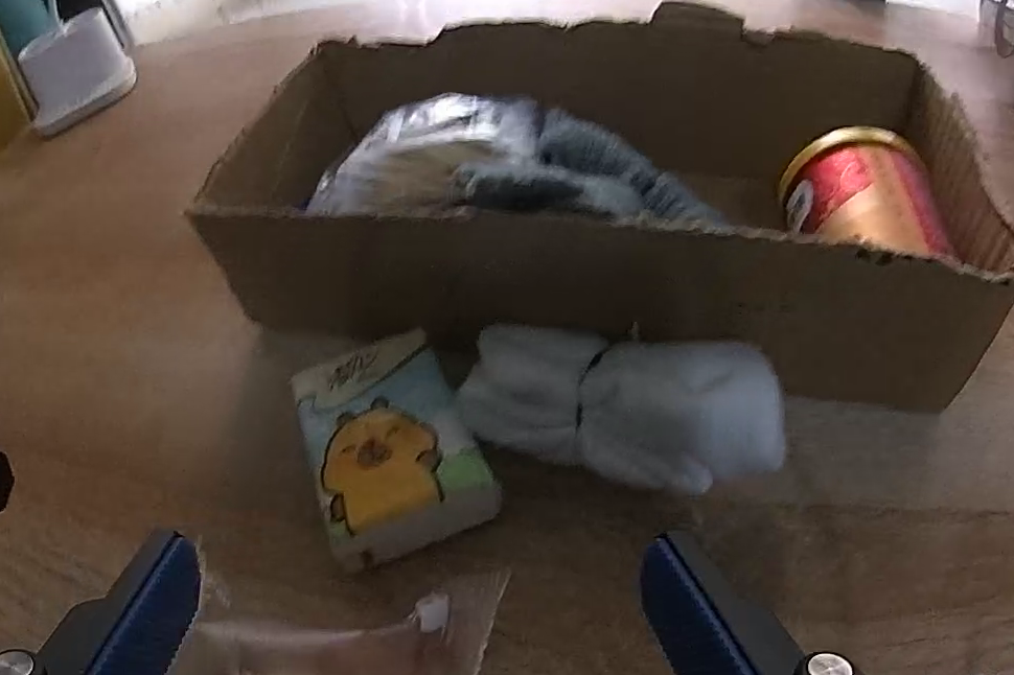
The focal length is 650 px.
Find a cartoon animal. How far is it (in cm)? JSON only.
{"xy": [378, 455], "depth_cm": 17.5}
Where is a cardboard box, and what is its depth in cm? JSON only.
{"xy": [721, 100], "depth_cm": 22.3}
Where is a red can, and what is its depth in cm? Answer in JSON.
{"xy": [860, 181], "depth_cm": 15.3}
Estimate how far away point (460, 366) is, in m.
0.216
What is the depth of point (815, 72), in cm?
19.7
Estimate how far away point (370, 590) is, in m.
0.175
